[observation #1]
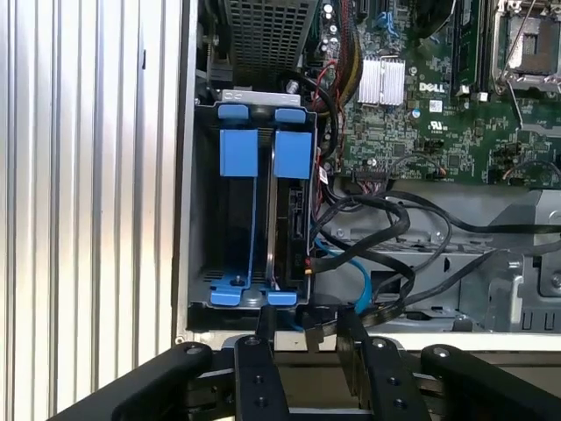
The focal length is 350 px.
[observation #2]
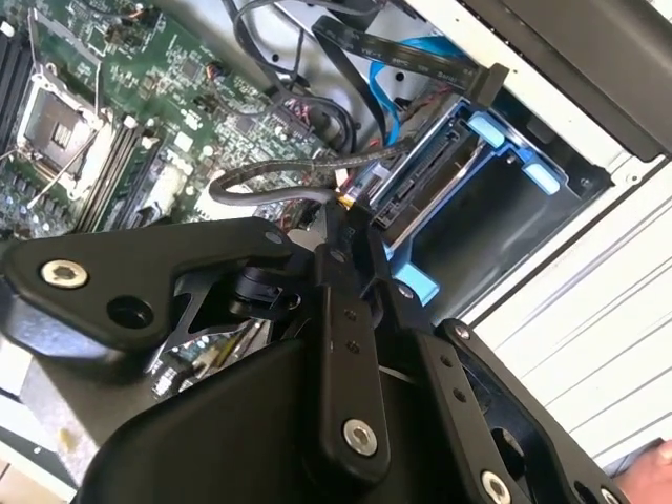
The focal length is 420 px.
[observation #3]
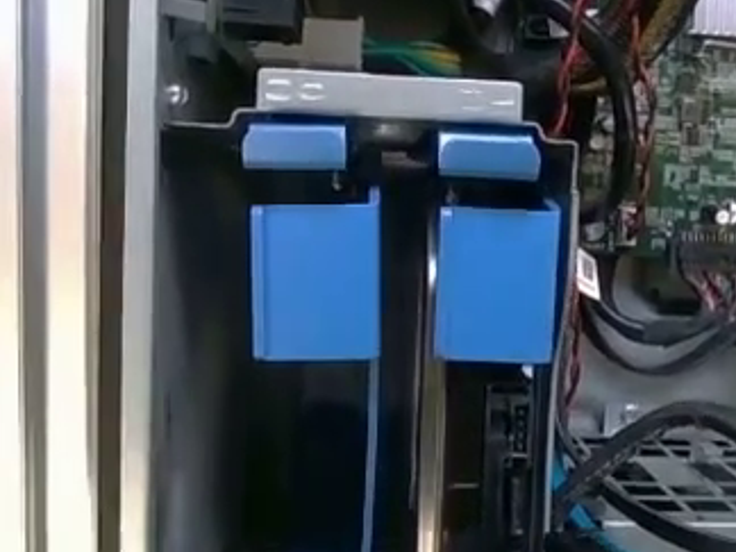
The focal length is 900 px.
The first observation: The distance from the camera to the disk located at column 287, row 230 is 20.1 centimeters.
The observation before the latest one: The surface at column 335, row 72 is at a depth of 30.8 centimeters.
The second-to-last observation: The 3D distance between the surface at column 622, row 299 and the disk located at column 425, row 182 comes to 25.8 centimeters.
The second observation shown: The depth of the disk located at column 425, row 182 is 19.1 centimeters.
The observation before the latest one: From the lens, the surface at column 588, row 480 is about 8.2 centimeters away.
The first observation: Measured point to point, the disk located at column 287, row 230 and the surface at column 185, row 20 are 12.3 centimeters apart.
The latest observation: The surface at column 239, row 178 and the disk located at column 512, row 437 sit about 6.5 centimeters from each other.
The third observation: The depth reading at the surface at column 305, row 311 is 15.1 centimeters.
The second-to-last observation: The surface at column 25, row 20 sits 33.1 centimeters from the camera.
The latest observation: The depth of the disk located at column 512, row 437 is 15.7 centimeters.
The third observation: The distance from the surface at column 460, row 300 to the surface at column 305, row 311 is 2.6 centimeters.
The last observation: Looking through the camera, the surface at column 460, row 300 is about 15.1 centimeters away.
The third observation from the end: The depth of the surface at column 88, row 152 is 33.4 centimeters.
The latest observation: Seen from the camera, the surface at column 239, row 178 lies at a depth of 15.3 centimeters.
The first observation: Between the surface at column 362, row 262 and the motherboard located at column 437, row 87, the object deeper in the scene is the motherboard located at column 437, row 87.
